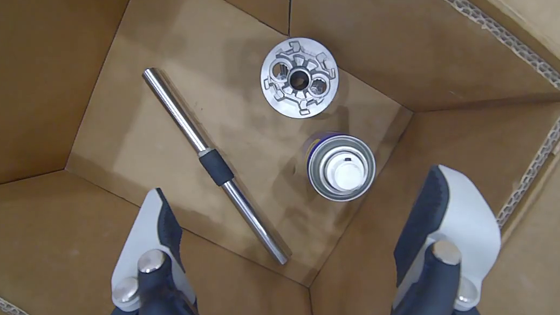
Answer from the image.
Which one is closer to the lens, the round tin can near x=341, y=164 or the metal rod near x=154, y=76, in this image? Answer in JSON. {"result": "round tin can"}
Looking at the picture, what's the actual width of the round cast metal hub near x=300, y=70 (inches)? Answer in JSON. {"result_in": 2.4}
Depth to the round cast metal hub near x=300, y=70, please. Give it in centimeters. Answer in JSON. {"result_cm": 20.0}
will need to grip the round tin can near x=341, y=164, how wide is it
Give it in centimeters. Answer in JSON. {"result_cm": 4.5}
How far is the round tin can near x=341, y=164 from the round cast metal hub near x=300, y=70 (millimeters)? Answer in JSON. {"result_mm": 88}
